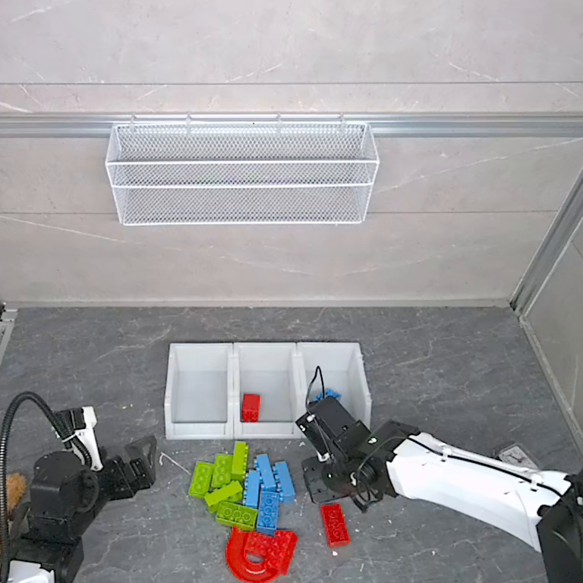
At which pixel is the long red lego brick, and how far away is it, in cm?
(335, 522), 90.2 cm
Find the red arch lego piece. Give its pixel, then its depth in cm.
(241, 566), 86.3 cm
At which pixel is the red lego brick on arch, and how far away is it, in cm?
(278, 548), 86.1 cm
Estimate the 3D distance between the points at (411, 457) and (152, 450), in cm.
38.8
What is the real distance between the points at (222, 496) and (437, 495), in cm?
42.0
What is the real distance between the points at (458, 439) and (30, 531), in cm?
74.9
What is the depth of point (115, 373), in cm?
111.3
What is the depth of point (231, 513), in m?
0.901
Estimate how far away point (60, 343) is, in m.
1.161
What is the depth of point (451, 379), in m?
1.111
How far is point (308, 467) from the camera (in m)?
0.815
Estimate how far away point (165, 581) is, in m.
0.854
